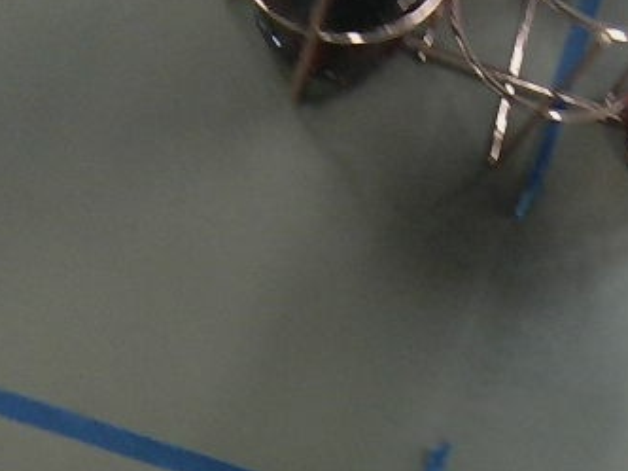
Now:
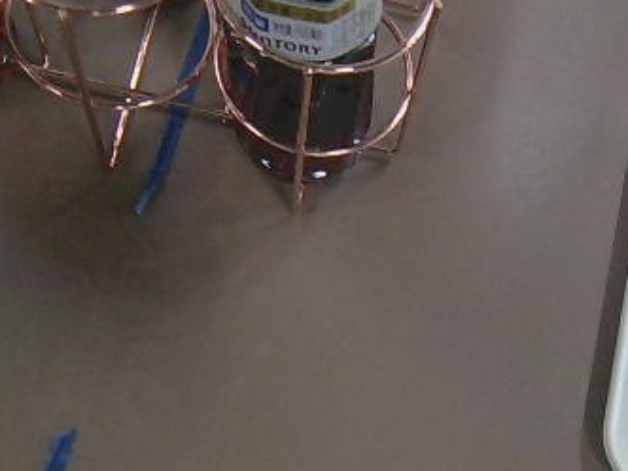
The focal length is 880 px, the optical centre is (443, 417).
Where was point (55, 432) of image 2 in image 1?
[429, 444]
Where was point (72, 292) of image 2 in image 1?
[448, 295]
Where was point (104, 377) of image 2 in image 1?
[476, 391]
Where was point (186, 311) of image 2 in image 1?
[556, 327]
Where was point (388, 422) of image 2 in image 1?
out of view
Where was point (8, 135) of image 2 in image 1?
[388, 111]
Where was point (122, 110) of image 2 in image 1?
[503, 97]
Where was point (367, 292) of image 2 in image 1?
out of view
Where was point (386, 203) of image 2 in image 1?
out of view
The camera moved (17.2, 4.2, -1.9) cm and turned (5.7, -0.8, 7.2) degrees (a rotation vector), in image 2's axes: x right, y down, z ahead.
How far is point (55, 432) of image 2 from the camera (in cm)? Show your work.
Same point in image 1: (429, 444)
Lens distortion: small
With the camera's turn undone = (429, 444) rotated by (-5.7, 0.8, -7.2) degrees = (450, 533)
Parallax in x = 450 − 55 = 395 px
Pixels from centre = 450 − 443 = 7 px
Depth = (focal length × move right − pixels from centre × move ahead) ÷ parallax = (880 × 17.2 − 7 × (-1.9)) ÷ 395 = (15136 − (-13.3)) ÷ 395 = 15149.3 ÷ 395 = 38.4 cm
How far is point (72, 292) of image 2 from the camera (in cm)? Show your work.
Same point in image 1: (448, 295)
Lens distortion: small
With the camera's turn undone = (448, 295) rotated by (-5.7, 0.8, -7.2) degrees = (450, 383)
Parallax in x = 450 − 72 = 378 px
Pixels from centre = 450 − 443 = 7 px
Depth = (focal length × move right − pixels from centre × move ahead) ÷ parallax = (880 × 17.2 − 7 × (-1.9)) ÷ 378 = (15136 − (-13.3)) ÷ 378 = 15149.3 ÷ 378 = 40.1 cm
